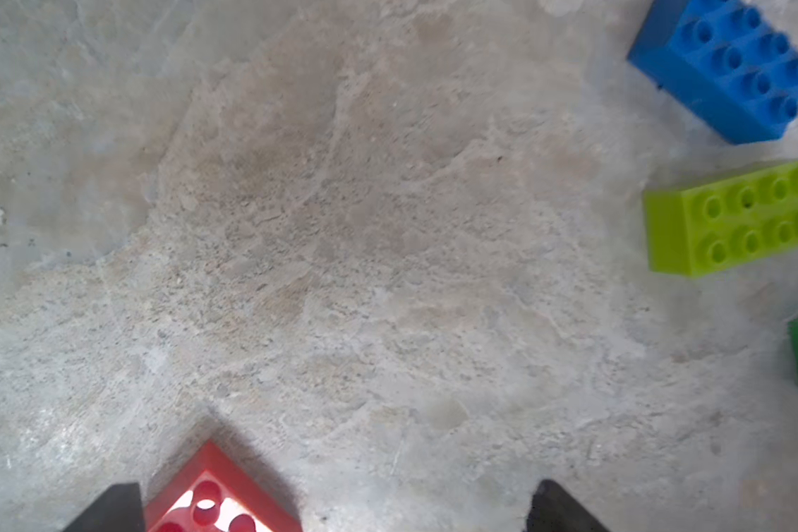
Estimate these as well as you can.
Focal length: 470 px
### In this photo, would you say the blue brick located at (713,54) is down or up from the green brick located at (722,221)?
up

### Quick check: is the blue brick located at (713,54) left or right of the hand in the frame?
right

### How should the gripper move sideways to line up with the green brick located at (722,221): to the left or to the right?
right

